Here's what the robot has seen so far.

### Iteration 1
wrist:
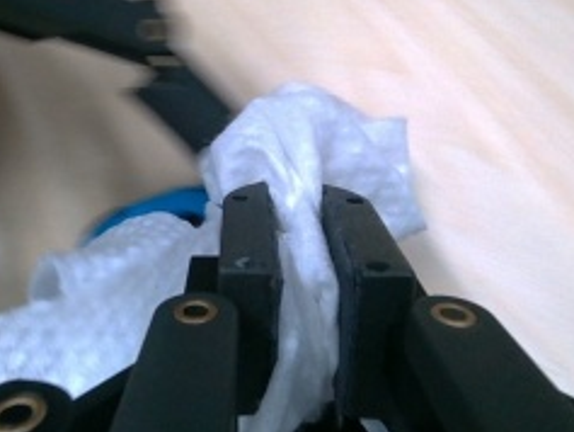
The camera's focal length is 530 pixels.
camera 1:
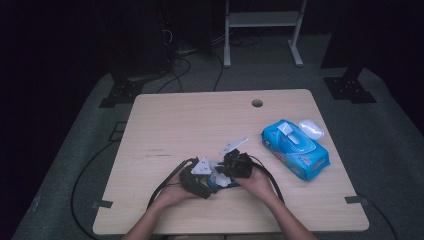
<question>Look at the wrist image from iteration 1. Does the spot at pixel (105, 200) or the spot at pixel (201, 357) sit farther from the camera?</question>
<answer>the spot at pixel (105, 200)</answer>
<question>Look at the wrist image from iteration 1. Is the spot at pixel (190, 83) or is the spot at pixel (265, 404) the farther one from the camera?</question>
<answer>the spot at pixel (190, 83)</answer>

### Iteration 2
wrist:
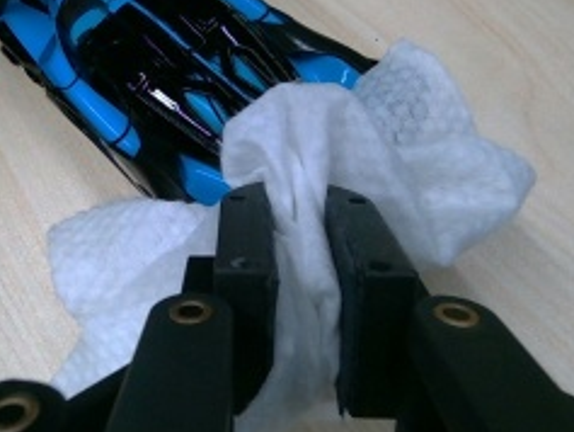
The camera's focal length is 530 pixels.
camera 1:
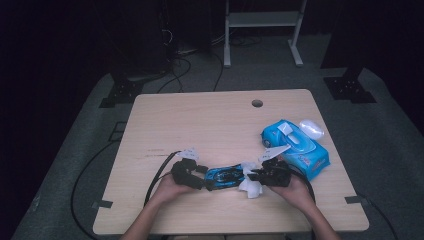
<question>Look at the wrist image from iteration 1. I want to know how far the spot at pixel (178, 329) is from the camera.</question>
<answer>approximately 6.4 cm</answer>
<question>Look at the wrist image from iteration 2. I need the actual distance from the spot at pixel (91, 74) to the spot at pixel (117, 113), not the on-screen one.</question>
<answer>approximately 1.5 cm</answer>
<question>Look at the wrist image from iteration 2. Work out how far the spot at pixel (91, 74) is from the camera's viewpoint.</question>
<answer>approximately 14.4 cm</answer>
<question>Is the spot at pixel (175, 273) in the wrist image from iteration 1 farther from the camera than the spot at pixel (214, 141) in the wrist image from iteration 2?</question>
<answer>no</answer>
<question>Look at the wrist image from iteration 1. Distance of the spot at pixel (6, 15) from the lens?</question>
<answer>approximately 9.8 cm</answer>
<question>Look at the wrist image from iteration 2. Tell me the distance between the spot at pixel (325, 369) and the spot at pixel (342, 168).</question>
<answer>approximately 3.7 cm</answer>
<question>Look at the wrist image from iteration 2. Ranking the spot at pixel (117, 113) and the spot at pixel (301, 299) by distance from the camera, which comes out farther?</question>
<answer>the spot at pixel (117, 113)</answer>
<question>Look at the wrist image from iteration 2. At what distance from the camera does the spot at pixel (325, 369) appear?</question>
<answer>approximately 8.3 cm</answer>
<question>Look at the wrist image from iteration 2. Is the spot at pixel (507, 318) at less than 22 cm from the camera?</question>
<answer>yes</answer>
